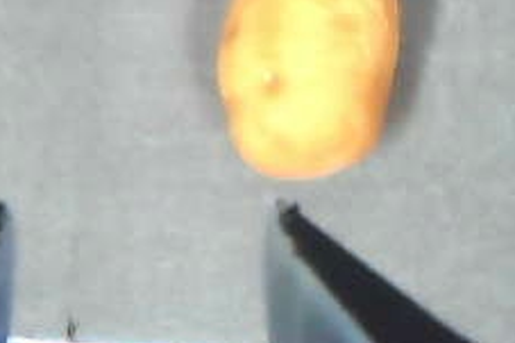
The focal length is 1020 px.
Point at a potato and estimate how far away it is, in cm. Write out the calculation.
Position in the image: (311, 26)
Opposite edges: (222, 34), (393, 68)
Size in the image = √((393 - 222)² + (68 - 34)²) = 174 px
Actual size ≈ 6.0 cm
Distance = focal length × actual size / size in the image = 1020 × 6.0 / 174 = 35.2 cm
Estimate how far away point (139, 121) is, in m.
0.420
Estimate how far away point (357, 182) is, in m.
0.380
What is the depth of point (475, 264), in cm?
35.9
